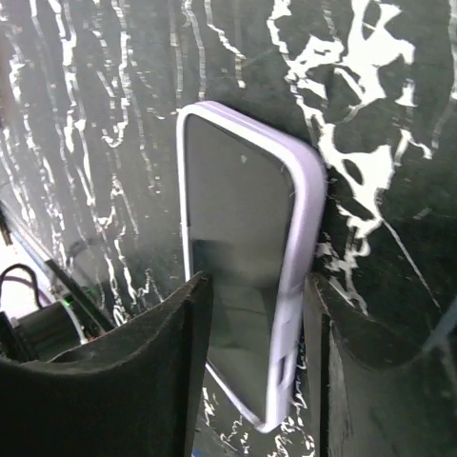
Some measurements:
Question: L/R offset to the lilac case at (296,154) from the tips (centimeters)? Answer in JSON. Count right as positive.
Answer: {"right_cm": 1.4}

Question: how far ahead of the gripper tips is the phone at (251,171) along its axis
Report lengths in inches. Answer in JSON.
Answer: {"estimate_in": 1.2}

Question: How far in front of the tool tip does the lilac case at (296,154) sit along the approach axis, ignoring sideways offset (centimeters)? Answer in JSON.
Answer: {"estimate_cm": 2.1}

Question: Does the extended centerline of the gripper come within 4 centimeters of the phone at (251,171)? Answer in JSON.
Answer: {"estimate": true}

